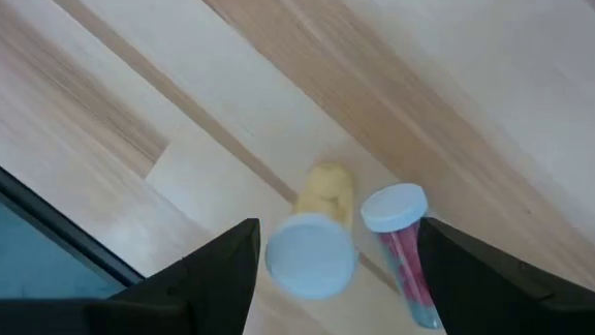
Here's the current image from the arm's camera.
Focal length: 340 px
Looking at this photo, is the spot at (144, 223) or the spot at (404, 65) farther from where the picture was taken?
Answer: The spot at (144, 223)
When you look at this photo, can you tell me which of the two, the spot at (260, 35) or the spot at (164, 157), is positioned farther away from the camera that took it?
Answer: The spot at (164, 157)
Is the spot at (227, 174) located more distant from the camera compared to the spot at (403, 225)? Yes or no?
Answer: Yes
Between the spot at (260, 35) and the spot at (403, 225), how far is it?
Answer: Approximately 94 mm
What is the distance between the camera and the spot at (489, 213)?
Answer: Approximately 145 mm
